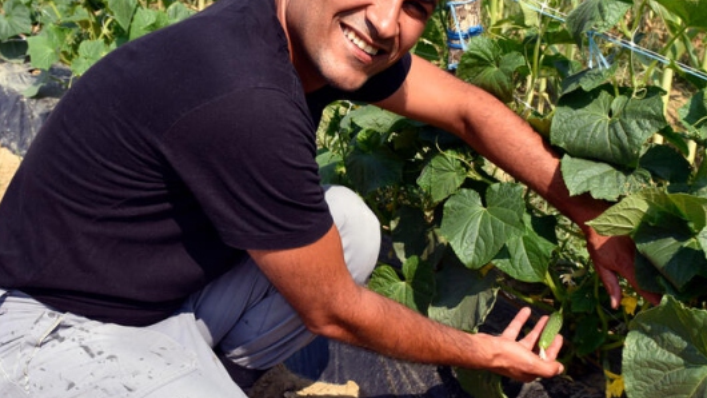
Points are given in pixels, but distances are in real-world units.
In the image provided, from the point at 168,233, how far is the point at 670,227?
101 centimetres

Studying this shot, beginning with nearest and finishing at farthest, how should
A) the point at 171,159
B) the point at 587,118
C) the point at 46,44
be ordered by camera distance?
the point at 171,159, the point at 587,118, the point at 46,44

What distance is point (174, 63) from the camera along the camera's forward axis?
181cm

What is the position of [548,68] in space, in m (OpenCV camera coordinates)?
(0.49, -0.33, 2.43)

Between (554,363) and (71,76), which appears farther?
(71,76)

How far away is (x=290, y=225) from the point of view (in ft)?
5.90

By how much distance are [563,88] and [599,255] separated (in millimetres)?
382

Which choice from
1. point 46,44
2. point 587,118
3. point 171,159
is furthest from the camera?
point 46,44

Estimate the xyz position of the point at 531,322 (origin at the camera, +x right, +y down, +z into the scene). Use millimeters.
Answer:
(462, 320, 2521)

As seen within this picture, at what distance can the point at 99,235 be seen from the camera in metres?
1.98

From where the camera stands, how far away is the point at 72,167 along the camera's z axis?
1.95m

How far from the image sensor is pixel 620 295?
7.22ft

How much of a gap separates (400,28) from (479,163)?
67cm

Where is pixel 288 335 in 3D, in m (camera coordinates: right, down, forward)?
(-0.16, 0.33, 2.36)

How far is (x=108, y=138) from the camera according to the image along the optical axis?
6.17 ft

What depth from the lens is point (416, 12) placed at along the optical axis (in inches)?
76.1

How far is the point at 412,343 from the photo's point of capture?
197 cm

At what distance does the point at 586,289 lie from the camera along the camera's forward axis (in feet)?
7.59

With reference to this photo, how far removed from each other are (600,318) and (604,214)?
46cm

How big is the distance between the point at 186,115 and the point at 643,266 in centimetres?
98

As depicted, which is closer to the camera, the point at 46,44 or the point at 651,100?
the point at 651,100

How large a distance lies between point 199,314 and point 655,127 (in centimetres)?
110

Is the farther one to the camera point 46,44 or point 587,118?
point 46,44
